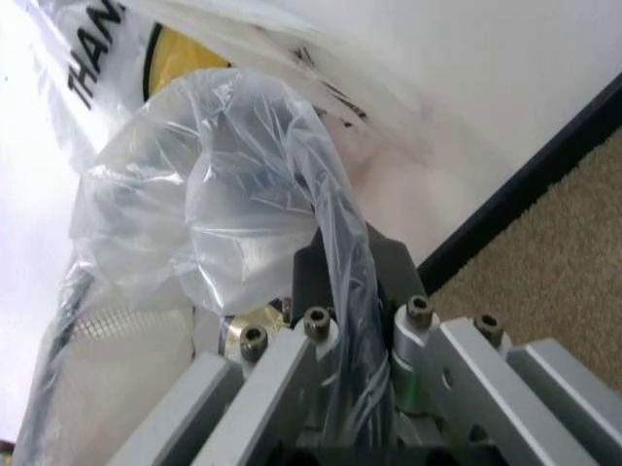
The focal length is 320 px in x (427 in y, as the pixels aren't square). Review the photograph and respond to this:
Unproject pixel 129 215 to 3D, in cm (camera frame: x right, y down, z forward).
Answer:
(-9.9, -0.9, 17.4)

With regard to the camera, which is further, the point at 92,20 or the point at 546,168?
the point at 546,168

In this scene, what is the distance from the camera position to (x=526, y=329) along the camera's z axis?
38.1cm

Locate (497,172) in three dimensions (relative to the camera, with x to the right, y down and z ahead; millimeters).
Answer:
(242, -61, 400)

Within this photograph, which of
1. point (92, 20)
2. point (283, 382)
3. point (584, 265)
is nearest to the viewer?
point (283, 382)

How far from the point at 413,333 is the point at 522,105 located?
1.206ft

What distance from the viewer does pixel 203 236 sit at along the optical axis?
0.165 metres

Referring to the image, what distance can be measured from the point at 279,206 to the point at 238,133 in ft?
0.106

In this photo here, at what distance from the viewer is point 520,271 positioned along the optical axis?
0.406 meters

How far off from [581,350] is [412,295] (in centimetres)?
35.4

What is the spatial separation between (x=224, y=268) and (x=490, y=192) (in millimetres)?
385

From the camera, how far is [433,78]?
341 millimetres

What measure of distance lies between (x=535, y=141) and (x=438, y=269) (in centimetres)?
17.5

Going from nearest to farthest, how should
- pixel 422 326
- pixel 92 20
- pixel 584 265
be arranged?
pixel 422 326, pixel 92 20, pixel 584 265

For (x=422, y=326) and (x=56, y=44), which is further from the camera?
(x=56, y=44)

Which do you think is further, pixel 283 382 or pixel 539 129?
pixel 539 129

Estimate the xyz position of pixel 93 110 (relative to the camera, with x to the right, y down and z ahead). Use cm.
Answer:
(-21.6, -9.5, 31.5)

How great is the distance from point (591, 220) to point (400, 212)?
0.214 m

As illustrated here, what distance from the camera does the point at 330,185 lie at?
0.396 feet

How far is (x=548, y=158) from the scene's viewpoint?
0.384 m

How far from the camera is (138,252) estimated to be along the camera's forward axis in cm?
17.8

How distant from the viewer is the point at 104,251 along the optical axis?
17.8 centimetres

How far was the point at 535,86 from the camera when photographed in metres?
0.347
